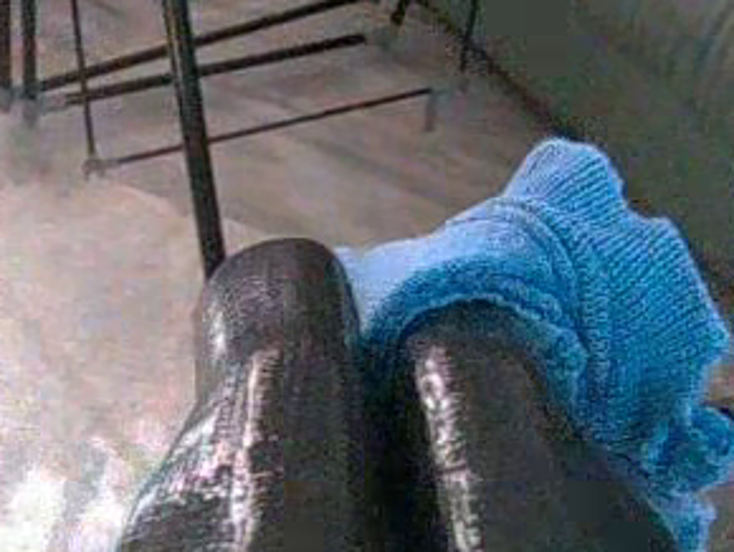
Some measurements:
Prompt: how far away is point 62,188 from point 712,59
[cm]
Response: around 70.7cm

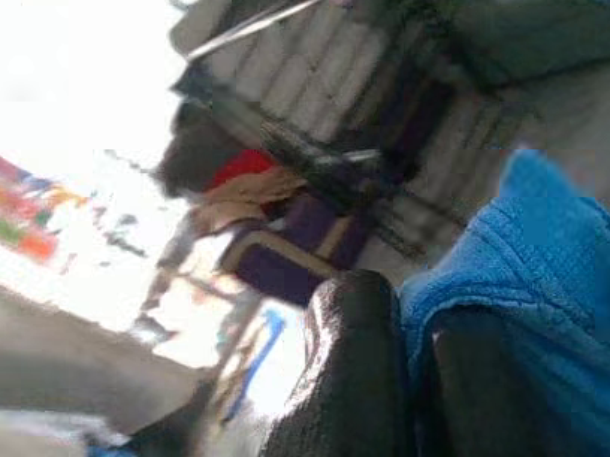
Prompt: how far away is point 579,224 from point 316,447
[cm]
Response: around 5.8cm

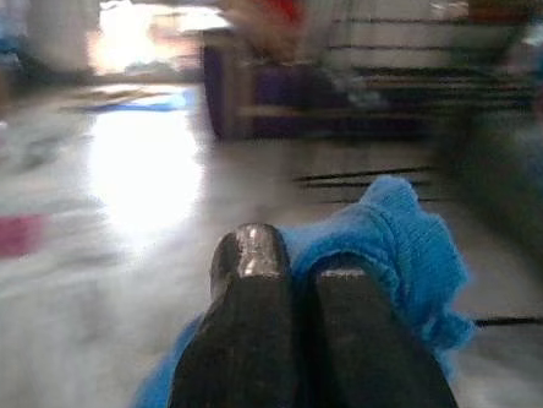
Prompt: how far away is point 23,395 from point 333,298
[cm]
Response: around 106.5cm

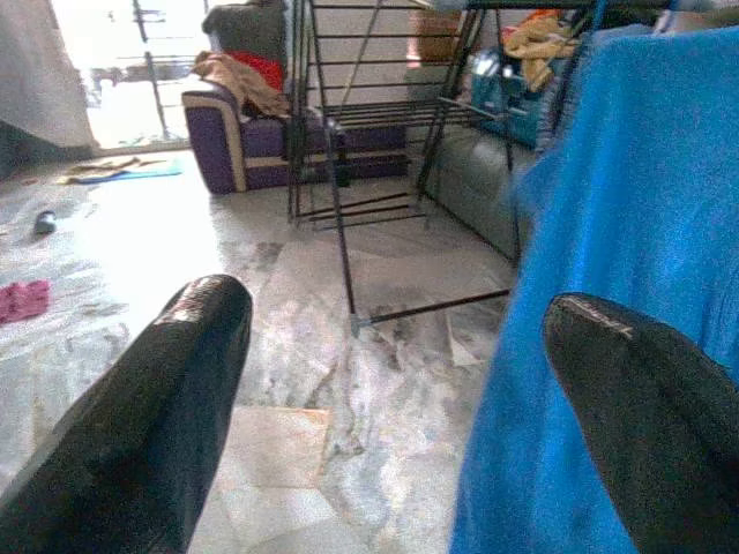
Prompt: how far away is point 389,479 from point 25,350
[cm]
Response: around 99.2cm

